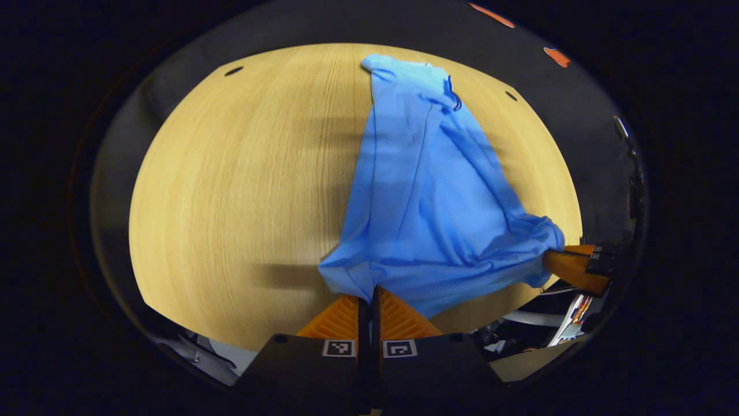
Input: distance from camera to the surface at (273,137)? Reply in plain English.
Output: Looking through the camera, the surface at (273,137) is about 8.0 inches away.
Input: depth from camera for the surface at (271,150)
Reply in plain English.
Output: Measured from the camera, the surface at (271,150) is 7.9 inches away.
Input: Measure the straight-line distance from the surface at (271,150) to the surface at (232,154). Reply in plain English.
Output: A string stretched from the surface at (271,150) to the surface at (232,154) would measure 2.6 inches.
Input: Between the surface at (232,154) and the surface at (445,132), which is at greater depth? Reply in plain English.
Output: Given the surface at (232,154) and the surface at (445,132), the farther one from the lens is the surface at (445,132).
